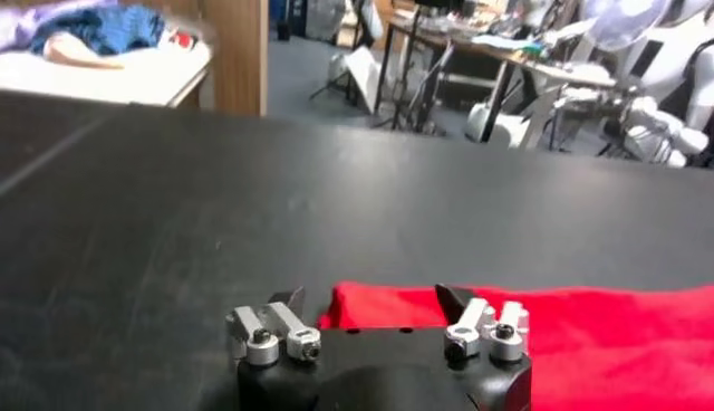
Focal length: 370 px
Which is closer to where the photo was taken from, pixel (580, 274) or pixel (369, 302)? Answer in JSON. -> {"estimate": "pixel (369, 302)"}
I'm trying to figure out if pixel (311, 132) or pixel (447, 121) is closer to the camera. Which? Answer in JSON. -> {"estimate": "pixel (311, 132)"}
Not the pixel distance, the real one: how far is pixel (484, 87) from pixel (241, 103), in mm? Answer in JSON. -> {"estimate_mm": 3322}
For this image, is pixel (484, 87) less than 6300 millimeters away from the camera? Answer in JSON. -> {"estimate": true}
distance from pixel (369, 302) to pixel (21, 49), in mm? Answer in JSON. -> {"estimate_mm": 750}
How far apart, point to point, are pixel (311, 132) and pixel (447, 121), in mm? Answer in JSON. -> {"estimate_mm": 3060}
What's the distance to pixel (21, 49) from the camera position, in mm? Answer in JSON. -> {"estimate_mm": 613}
Looking at this photo, what's the depth of pixel (241, 103), in mm? Answer in JSON. -> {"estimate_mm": 1010}
